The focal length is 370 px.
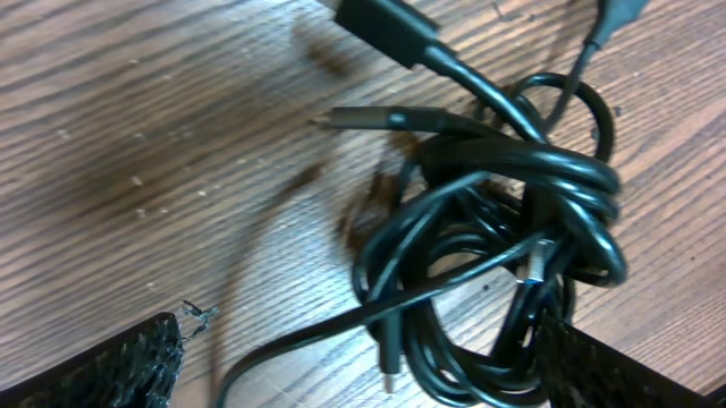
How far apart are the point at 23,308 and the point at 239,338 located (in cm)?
7.1

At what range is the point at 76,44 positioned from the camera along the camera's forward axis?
102 millimetres

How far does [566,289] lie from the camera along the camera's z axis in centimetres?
13.2

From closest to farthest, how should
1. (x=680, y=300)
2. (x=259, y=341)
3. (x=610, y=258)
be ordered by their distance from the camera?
1. (x=610, y=258)
2. (x=259, y=341)
3. (x=680, y=300)

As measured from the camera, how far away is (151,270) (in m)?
0.128

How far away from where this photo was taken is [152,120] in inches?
4.45

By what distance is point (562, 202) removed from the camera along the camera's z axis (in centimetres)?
8.6

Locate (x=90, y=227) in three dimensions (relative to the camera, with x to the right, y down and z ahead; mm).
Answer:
(-89, 7, 119)

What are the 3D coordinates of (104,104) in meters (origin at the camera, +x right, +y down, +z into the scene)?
(-0.077, -0.030, 0.109)

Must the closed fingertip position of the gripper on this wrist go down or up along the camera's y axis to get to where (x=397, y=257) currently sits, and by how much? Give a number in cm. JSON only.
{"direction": "up", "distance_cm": 1.8}

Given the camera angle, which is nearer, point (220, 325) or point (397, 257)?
point (397, 257)

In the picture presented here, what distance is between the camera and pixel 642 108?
0.156 meters

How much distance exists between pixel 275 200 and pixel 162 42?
0.192 ft

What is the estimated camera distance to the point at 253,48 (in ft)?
0.372

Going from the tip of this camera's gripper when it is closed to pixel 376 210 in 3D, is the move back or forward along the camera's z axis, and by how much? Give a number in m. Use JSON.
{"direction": "forward", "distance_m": 0.046}

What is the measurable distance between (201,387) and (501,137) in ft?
0.484

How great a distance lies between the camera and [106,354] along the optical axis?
6.9 centimetres

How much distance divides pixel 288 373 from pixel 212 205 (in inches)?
3.18

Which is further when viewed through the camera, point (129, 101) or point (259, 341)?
point (259, 341)

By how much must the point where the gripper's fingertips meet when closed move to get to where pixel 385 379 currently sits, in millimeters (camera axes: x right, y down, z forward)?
(11, 47, 74)

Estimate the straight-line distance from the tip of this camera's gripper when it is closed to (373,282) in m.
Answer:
0.018

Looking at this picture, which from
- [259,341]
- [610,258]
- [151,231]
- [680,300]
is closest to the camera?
[610,258]

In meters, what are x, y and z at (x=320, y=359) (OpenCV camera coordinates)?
(-0.019, 0.067, 0.159)

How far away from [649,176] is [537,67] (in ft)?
0.274

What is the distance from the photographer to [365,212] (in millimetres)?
141

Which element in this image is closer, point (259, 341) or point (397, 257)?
point (397, 257)

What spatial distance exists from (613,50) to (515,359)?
0.123m
